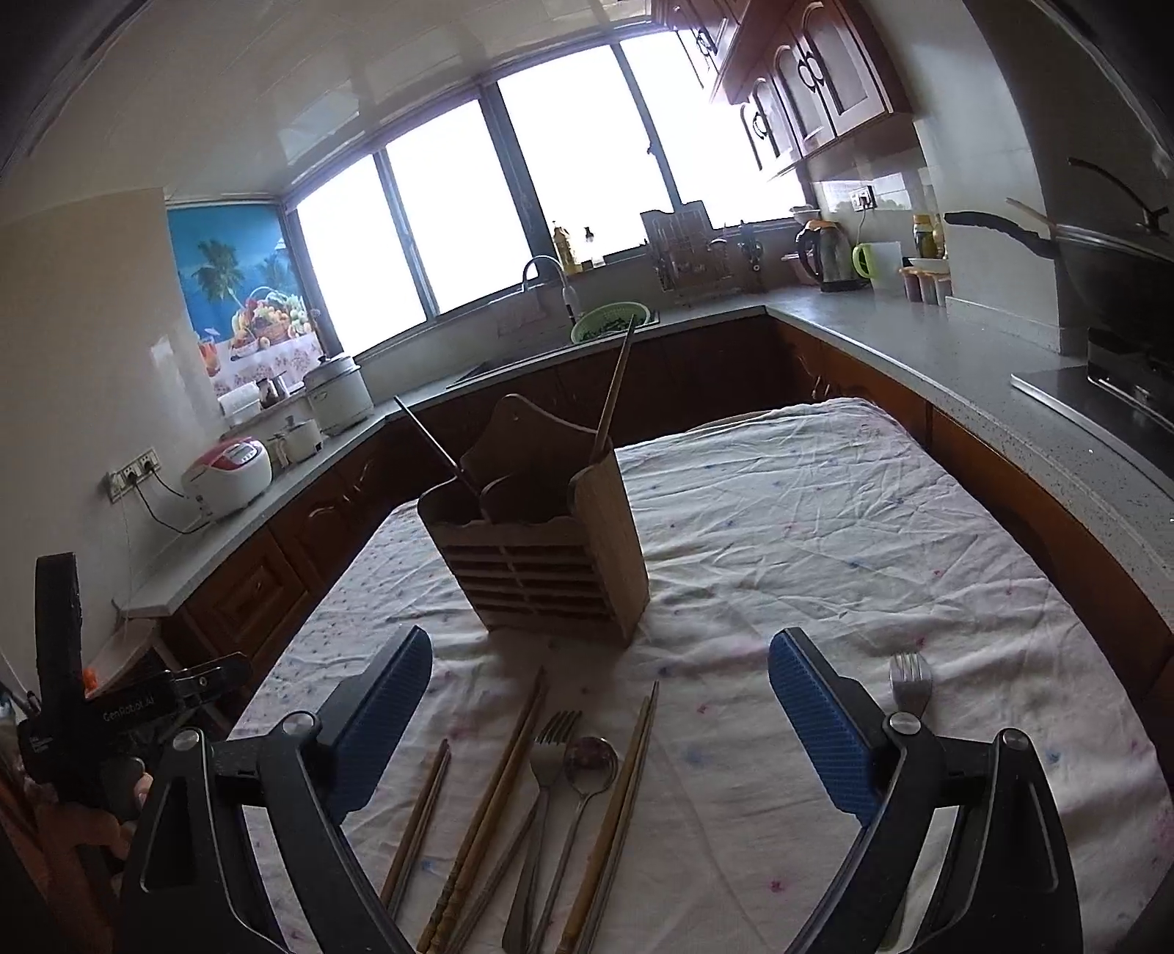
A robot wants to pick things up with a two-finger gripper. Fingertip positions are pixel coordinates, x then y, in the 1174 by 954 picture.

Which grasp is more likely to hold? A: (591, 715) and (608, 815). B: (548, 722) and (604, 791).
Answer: A

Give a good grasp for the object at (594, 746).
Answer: [[522, 757], [635, 762]]

